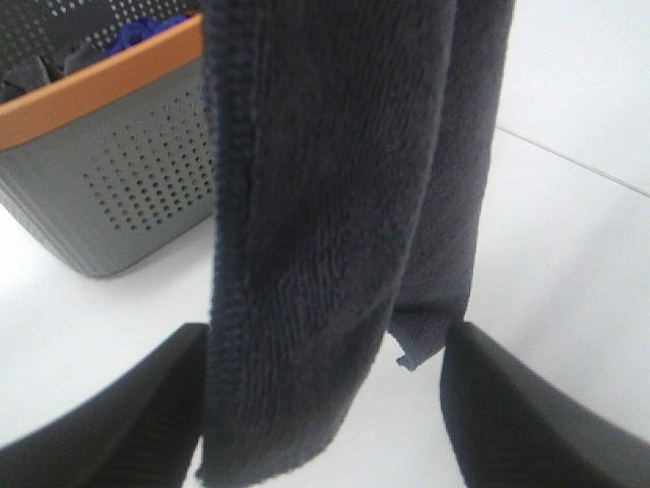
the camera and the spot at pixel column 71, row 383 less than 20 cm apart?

no

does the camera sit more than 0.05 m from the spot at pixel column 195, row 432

yes

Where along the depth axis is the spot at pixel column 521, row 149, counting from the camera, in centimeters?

around 51.5 cm

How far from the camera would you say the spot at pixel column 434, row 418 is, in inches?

around 13.9 in

